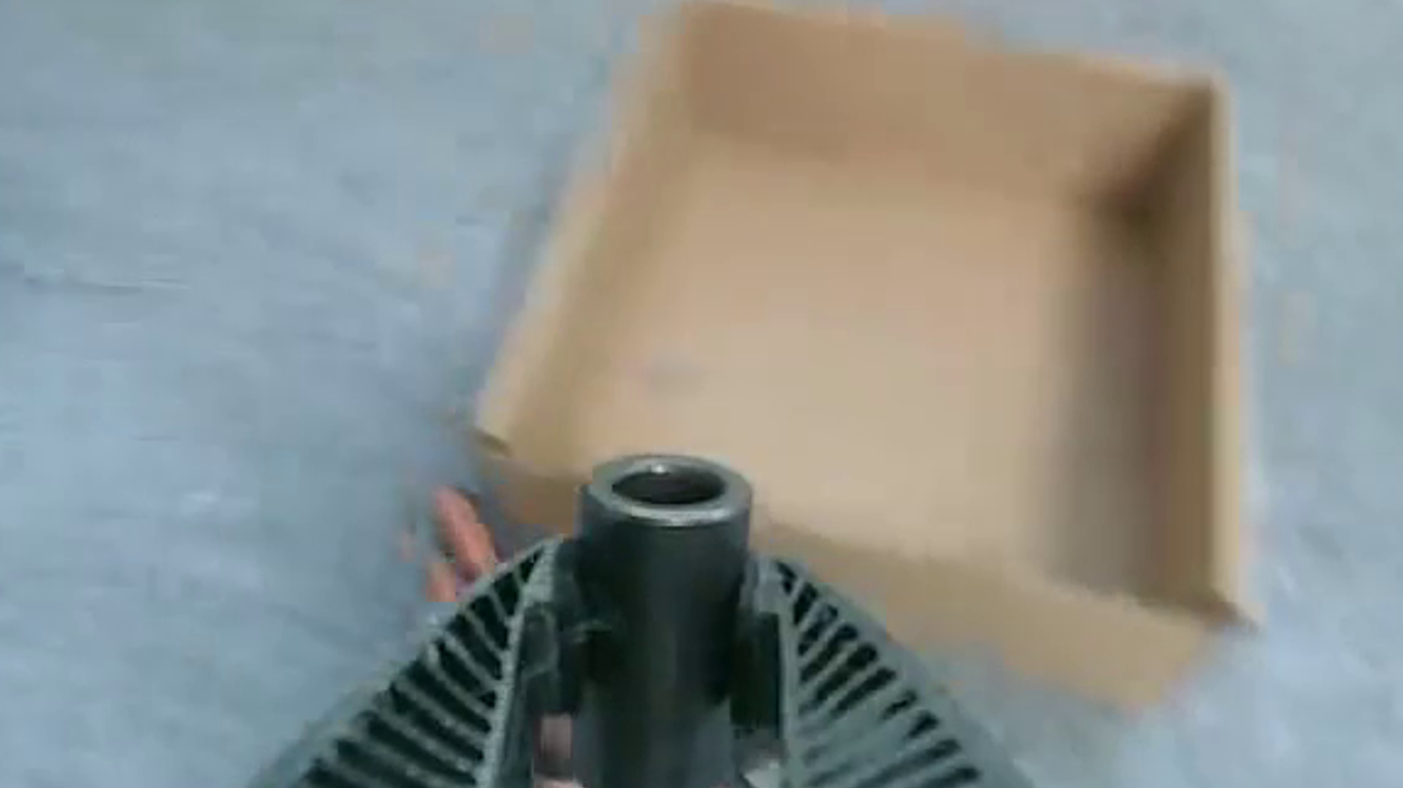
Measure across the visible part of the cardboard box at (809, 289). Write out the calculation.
True size ≈ 15.3 cm
Endpoints: (558, 219), (1237, 410)
Size in pixels = sqrt((1237 - 558)^2 + (410 - 219)^2) = 705 px
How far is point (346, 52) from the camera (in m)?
0.369
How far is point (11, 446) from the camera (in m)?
0.284
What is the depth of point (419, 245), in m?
0.322
